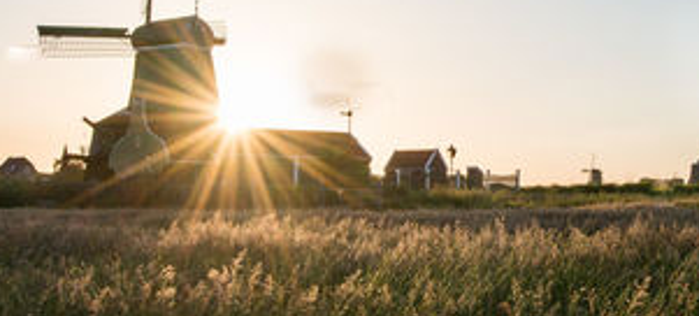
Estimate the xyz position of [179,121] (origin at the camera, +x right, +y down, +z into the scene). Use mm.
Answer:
(-8202, -1802, 39408)

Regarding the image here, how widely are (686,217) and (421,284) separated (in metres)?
8.94

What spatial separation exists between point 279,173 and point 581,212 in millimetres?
34948

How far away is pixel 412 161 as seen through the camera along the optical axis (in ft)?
204

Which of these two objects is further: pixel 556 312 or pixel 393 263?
pixel 393 263

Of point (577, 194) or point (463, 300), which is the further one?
point (577, 194)

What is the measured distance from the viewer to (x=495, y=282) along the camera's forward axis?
4853 mm

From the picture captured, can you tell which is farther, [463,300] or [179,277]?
[179,277]

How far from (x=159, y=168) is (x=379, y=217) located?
982 inches

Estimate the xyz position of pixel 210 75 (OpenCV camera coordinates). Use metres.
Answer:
(-6.89, -4.19, 40.02)

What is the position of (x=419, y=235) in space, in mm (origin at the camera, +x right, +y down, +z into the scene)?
(700, 769, 7547)

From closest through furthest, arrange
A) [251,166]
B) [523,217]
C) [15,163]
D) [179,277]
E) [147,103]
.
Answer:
[179,277] → [523,217] → [147,103] → [251,166] → [15,163]

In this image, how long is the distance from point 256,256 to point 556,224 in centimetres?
632

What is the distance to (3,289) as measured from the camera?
486cm

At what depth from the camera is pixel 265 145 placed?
50.6 metres

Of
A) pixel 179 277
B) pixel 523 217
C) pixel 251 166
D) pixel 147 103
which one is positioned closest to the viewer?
pixel 179 277

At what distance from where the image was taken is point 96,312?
146 inches

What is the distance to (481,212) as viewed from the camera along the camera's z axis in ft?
51.1

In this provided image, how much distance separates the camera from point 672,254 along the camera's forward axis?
620 centimetres

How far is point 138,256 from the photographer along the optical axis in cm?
690

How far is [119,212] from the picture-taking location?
1573cm

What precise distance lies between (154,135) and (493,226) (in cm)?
2938

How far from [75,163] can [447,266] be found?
1865 inches
